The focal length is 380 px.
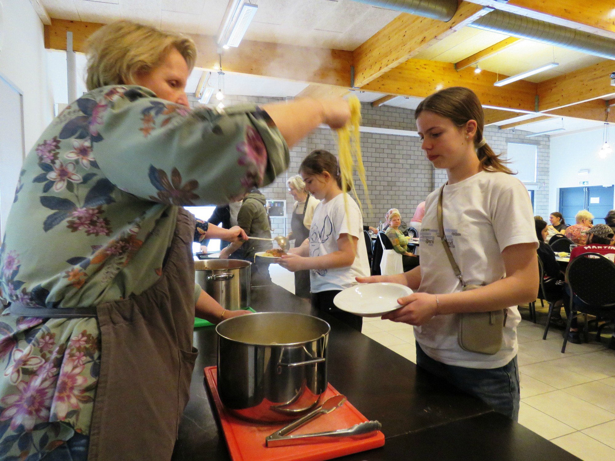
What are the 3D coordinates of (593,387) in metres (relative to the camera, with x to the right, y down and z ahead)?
(2.10, 1.15, 2.80)

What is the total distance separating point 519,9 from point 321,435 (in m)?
4.06

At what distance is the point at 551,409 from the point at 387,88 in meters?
4.56

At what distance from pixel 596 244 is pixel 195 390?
501cm

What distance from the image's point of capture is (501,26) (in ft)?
13.1

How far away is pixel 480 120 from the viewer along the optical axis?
1.25m

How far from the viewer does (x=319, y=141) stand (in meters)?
8.34

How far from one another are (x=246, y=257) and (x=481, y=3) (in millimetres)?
3022

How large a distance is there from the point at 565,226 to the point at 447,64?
475cm

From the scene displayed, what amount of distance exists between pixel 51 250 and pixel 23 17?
13.8ft

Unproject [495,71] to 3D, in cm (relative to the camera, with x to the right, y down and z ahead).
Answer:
(317, -269, 642)

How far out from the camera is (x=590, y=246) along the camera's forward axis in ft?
12.4

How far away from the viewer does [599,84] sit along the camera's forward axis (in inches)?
235

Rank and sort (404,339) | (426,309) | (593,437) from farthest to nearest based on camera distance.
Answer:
(404,339), (593,437), (426,309)

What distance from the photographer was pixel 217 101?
727 centimetres

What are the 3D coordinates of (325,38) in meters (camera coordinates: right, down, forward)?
(0.24, -2.56, 5.07)

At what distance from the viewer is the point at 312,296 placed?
203cm

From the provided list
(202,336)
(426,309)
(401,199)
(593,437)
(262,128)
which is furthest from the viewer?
(401,199)

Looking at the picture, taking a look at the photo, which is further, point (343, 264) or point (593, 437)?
point (593, 437)

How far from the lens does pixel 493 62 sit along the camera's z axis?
19.8ft

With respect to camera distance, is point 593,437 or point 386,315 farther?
point 593,437

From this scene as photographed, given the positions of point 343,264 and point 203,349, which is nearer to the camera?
point 203,349

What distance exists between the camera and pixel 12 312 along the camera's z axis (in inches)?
21.7
